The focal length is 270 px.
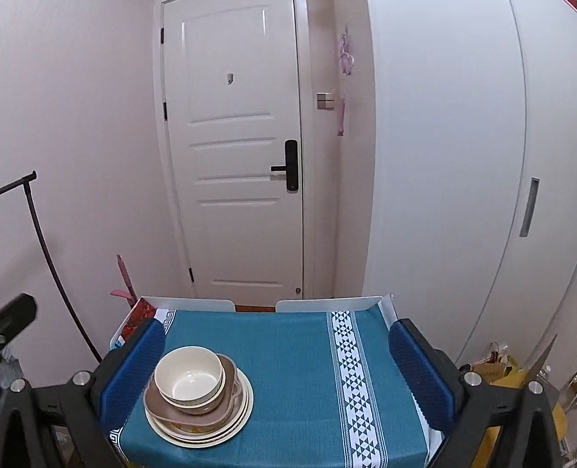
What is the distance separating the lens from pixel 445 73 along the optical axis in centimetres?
52.2

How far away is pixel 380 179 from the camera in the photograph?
0.671m

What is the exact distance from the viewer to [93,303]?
0.870 m

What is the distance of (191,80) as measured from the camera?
1300 mm

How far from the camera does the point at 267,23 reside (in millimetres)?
1155

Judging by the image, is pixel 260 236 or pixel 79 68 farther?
pixel 260 236

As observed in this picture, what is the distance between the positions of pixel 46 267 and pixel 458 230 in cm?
135.3

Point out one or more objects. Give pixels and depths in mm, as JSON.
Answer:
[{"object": "white door", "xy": [240, 132], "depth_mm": 1419}, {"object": "teal tablecloth", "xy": [301, 383], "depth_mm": 455}]

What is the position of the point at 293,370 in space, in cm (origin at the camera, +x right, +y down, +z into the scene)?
(1.3, 27.3, 48.8)

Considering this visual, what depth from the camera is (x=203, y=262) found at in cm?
177.8

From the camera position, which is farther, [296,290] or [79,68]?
[296,290]

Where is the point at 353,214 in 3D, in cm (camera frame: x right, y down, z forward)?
(24.8, -7.5, 99.7)

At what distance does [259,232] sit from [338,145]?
715 mm

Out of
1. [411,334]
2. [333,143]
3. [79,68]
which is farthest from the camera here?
[333,143]

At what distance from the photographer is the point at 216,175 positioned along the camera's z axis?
60.07 inches

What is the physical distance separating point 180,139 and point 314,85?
0.841m

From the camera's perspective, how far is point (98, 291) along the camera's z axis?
91.2cm

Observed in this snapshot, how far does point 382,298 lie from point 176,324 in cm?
52.5
